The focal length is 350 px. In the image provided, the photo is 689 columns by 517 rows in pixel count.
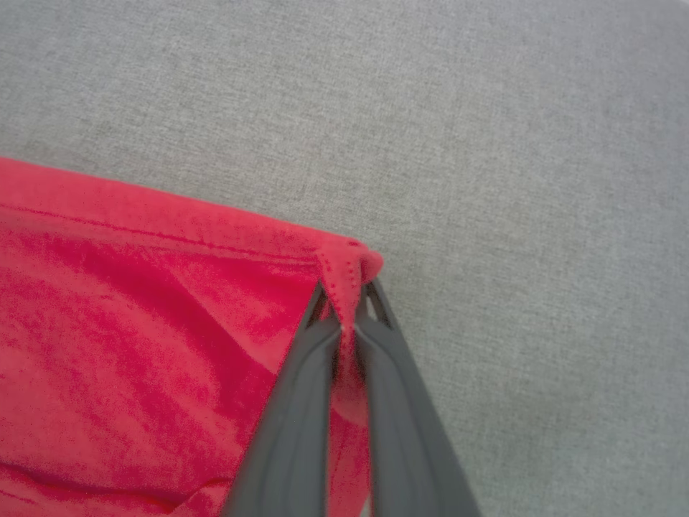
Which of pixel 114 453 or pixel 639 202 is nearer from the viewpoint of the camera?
pixel 114 453

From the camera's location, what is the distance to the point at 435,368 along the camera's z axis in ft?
0.546

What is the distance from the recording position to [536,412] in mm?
167

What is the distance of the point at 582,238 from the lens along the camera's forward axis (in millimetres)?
186

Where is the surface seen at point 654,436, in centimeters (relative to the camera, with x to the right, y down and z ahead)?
(15.6, 9.0, 17.1)

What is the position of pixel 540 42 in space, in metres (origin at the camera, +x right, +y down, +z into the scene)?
(0.123, -0.136, 0.216)

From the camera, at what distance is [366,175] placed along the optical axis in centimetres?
18.1

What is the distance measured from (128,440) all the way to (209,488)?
0.042 m

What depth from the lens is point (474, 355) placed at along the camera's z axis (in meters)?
0.169

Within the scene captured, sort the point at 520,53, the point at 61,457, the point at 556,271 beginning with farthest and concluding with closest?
1. the point at 520,53
2. the point at 556,271
3. the point at 61,457

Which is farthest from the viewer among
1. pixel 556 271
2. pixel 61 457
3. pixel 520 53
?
pixel 520 53

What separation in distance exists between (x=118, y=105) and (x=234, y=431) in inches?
6.73

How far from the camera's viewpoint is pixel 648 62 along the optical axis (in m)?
0.223

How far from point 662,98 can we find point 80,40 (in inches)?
13.81

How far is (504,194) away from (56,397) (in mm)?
236

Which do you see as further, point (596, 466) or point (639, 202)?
point (639, 202)

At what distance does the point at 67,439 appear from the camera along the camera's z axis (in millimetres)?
149

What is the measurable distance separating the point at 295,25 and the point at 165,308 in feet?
0.560

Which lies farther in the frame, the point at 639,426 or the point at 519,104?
the point at 519,104

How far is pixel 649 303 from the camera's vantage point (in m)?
0.184

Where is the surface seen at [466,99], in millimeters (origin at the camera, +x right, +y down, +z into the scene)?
(69, -90, 198)

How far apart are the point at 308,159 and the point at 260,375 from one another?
0.107m

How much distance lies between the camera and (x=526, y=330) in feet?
0.569
